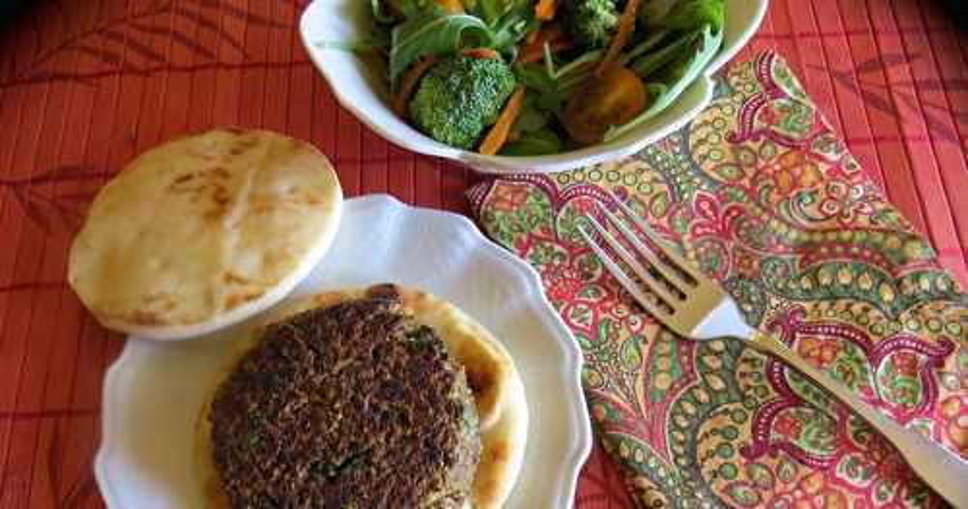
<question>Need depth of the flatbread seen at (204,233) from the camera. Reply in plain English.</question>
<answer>Looks like 510mm.</answer>
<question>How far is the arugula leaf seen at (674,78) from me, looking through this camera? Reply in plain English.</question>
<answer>It's roughly 538mm from the lens.</answer>
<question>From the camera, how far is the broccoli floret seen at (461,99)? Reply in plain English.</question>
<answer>529mm from the camera.</answer>
